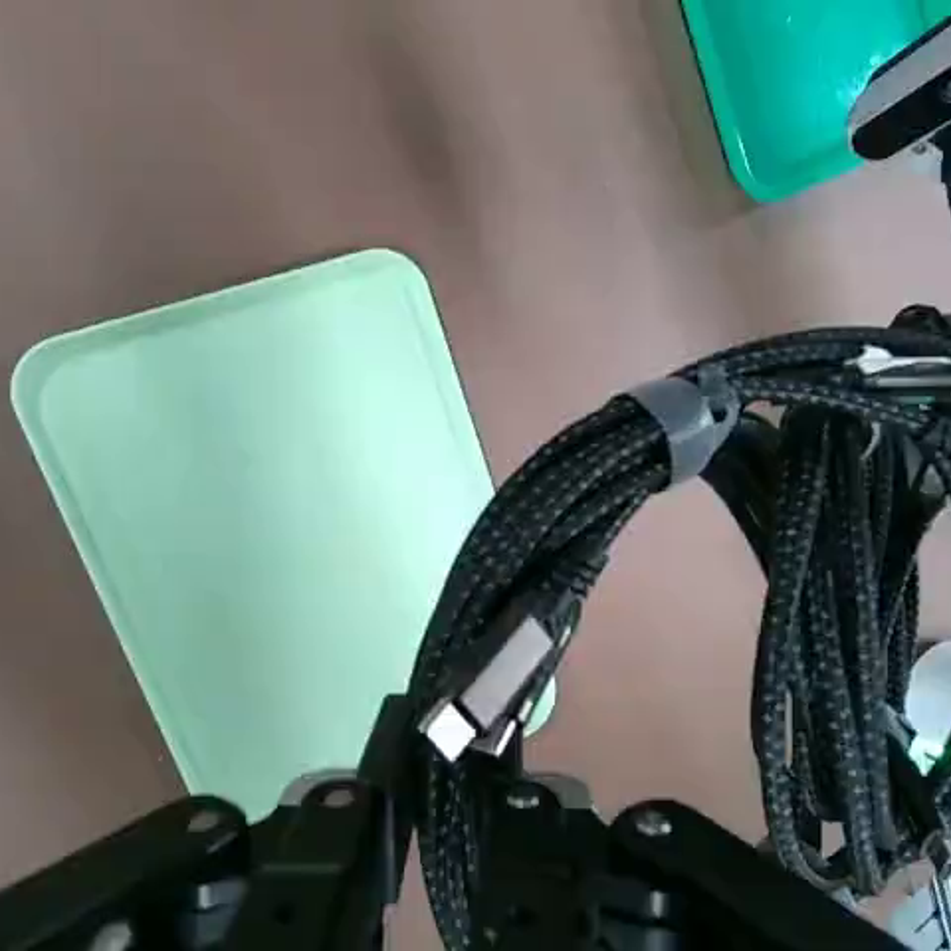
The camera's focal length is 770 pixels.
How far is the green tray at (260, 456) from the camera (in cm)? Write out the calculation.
Real span ≈ 27.1 cm
Edge pixels: (101, 600), (476, 439)
Apparent span = √((476 - 101)² + (600 - 439)²) = 408 px
Depth = focal length × real span / apparent span = 770 × 27.1 / 408 = 51.1 cm
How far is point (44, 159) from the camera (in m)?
0.442
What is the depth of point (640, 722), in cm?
65.8
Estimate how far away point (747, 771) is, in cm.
71.5
